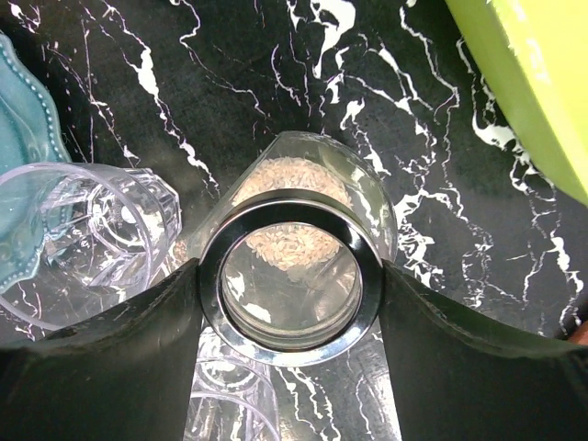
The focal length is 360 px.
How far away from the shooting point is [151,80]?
0.233 metres

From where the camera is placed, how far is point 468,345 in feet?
0.231

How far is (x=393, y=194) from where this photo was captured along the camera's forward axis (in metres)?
0.257

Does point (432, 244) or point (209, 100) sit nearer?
point (209, 100)

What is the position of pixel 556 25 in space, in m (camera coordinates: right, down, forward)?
(0.167, -0.129, 0.230)

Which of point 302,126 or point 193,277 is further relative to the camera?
point 302,126

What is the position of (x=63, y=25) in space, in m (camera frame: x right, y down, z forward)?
(-0.147, -0.125, 0.224)

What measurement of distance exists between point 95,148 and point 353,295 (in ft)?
0.672

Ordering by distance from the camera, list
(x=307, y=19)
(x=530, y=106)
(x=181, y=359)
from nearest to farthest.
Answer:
1. (x=181, y=359)
2. (x=530, y=106)
3. (x=307, y=19)

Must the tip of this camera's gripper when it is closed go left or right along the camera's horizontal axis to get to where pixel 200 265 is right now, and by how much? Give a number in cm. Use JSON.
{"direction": "left", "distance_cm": 3.4}

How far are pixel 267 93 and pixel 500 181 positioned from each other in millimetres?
176

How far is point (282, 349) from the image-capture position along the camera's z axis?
0.143 m

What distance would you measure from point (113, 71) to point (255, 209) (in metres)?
0.176

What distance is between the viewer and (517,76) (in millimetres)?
177

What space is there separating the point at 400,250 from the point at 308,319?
0.141 metres

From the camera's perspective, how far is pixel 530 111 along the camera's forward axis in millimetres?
191

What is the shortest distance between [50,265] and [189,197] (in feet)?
0.354

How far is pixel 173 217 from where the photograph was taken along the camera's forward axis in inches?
9.33

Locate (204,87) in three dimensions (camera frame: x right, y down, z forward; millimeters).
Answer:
(-61, -90, 236)

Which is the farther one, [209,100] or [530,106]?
[209,100]

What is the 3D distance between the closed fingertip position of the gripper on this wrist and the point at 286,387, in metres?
0.183

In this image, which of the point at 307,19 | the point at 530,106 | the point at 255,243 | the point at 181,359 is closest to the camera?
the point at 181,359

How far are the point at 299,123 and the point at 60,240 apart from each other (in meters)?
0.180

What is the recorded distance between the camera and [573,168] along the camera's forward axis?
178 mm

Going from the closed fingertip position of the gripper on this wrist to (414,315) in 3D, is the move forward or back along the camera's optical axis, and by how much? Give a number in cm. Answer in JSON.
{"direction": "back", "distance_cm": 4.8}

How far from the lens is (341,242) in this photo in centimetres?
12.9

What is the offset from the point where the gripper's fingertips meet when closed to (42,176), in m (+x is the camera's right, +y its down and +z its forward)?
(-0.121, -0.042, 0.022)
